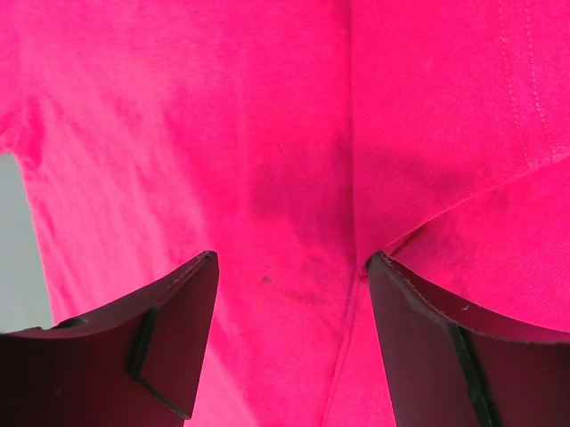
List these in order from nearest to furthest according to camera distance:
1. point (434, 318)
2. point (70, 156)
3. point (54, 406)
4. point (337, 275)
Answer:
1. point (54, 406)
2. point (434, 318)
3. point (337, 275)
4. point (70, 156)

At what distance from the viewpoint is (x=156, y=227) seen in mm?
204

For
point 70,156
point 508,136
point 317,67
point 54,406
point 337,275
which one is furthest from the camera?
point 70,156

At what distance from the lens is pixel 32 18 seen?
0.196 m

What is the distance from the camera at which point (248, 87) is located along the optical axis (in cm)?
15.5

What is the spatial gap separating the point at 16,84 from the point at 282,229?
0.197 metres

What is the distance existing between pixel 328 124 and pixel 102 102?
0.433 feet

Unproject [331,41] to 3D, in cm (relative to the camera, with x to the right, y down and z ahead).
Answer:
(1.7, -6.8, 13.6)

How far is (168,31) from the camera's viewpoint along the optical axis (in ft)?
0.536

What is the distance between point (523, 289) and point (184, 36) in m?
0.180

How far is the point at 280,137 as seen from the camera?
0.156 metres

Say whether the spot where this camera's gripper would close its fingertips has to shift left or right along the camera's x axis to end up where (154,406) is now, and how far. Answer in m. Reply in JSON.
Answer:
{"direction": "left", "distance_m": 0.034}

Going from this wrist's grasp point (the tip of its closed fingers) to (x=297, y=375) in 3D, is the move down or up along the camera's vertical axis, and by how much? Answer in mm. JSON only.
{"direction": "down", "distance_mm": 70}

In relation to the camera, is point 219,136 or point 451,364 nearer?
point 451,364

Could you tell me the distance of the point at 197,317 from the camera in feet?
0.388

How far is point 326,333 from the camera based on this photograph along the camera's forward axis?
17.6 cm

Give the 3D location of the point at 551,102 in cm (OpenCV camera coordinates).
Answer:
(8.3, -3.5, 10.9)

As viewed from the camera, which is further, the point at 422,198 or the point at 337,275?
the point at 337,275

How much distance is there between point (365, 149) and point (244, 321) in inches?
4.67

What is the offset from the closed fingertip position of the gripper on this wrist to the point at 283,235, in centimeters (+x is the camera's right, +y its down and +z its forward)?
(-0.4, -0.9, 2.0)

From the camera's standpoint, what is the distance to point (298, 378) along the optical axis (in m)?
0.192

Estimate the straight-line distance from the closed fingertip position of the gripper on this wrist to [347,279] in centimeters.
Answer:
3.1

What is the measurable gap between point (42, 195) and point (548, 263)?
29.3 centimetres

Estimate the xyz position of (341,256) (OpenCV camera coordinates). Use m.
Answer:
(0.024, 0.020, 0.160)

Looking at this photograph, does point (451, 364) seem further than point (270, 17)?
No

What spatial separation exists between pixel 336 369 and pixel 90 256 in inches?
7.07

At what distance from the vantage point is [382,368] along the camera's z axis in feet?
0.555
